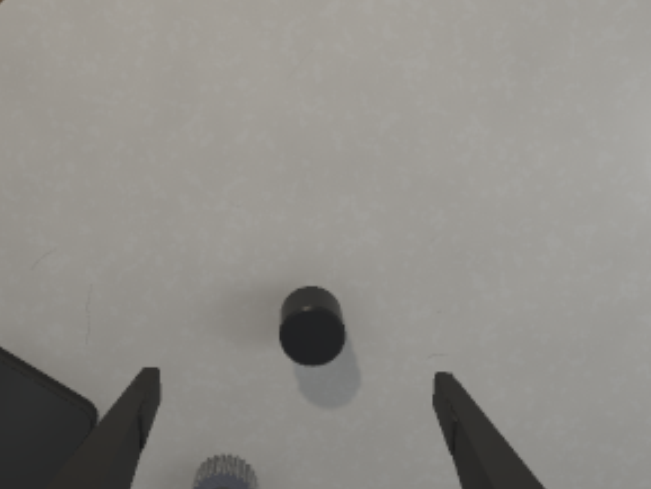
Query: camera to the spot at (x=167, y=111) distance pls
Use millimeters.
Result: 275 mm
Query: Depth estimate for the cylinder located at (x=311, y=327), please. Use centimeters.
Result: 28.5 cm
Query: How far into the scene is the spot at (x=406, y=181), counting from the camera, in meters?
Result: 0.291 m
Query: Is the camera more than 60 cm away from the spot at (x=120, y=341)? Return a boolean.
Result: False
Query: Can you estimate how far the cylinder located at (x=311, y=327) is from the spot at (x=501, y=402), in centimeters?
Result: 11.1 cm
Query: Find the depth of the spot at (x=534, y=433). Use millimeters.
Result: 337 mm
